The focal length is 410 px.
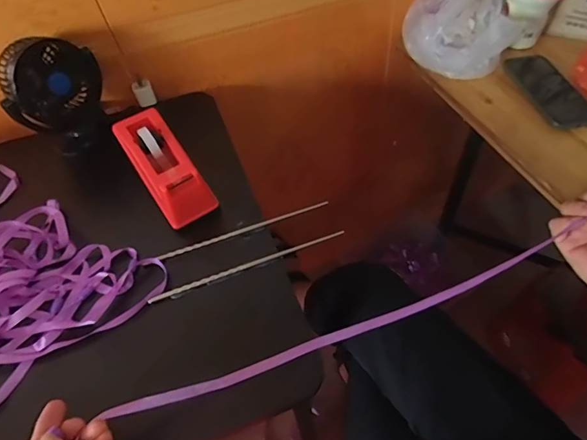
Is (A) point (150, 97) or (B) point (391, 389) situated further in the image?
(A) point (150, 97)

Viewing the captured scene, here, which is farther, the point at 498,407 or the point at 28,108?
the point at 28,108

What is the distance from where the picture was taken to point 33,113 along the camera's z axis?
1.751 feet

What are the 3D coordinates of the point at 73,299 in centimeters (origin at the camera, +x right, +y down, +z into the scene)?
(-23.3, 8.5, 45.2)

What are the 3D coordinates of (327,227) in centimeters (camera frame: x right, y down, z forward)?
(9.1, 1.9, 108.1)

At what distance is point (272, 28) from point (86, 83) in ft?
0.957

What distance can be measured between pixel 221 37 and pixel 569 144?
53.6 centimetres

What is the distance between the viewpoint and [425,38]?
664 mm

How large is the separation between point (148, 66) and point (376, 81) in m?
0.442

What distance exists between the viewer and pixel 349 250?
1176 millimetres

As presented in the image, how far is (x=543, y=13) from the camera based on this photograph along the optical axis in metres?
0.643

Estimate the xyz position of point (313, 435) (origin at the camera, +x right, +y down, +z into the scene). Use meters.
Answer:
(0.053, 0.551, 1.048)

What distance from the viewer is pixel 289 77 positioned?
0.767 metres

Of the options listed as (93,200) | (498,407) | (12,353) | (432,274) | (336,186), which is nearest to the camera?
(12,353)

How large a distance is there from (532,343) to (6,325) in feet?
3.430

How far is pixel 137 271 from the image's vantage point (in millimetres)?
479

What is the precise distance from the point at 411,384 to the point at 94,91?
1.939 feet

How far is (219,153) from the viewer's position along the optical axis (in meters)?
0.608

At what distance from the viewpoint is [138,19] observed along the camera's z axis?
0.585 m

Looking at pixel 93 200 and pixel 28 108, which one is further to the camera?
pixel 93 200

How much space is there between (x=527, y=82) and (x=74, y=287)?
0.866 metres

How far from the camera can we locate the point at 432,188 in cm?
120.4

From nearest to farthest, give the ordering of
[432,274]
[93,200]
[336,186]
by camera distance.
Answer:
1. [93,200]
2. [336,186]
3. [432,274]
